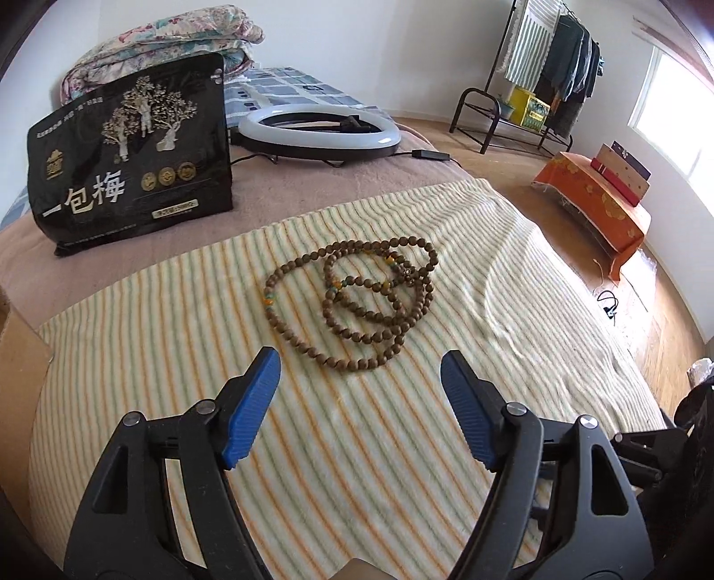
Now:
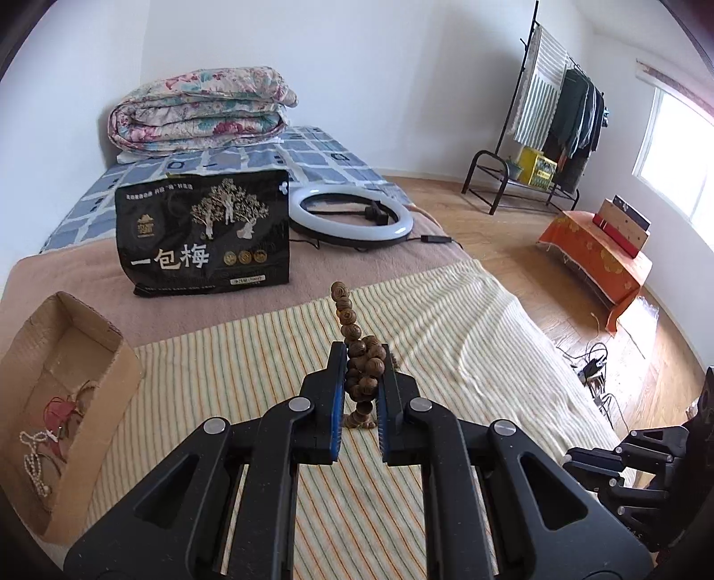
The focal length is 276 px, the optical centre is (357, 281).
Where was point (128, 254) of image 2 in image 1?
[41, 205]
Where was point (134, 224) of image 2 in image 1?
[43, 166]
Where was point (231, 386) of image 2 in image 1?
[139, 364]
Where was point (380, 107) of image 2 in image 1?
[358, 45]
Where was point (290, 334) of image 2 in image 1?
[225, 275]
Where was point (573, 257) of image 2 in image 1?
[572, 200]
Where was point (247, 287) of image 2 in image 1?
[179, 221]
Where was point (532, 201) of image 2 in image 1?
[523, 144]
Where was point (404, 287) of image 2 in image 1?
[394, 204]
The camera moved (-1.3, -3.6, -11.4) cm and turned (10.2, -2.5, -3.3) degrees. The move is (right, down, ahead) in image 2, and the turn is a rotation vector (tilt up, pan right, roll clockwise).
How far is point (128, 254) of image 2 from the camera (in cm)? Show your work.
In image 1: (41, 205)
Lens distortion: too large to triangulate
Depth ≈ 25.7 cm
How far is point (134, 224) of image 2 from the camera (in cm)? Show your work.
In image 1: (43, 166)
Lens distortion: too large to triangulate
Depth ≈ 25.2 cm
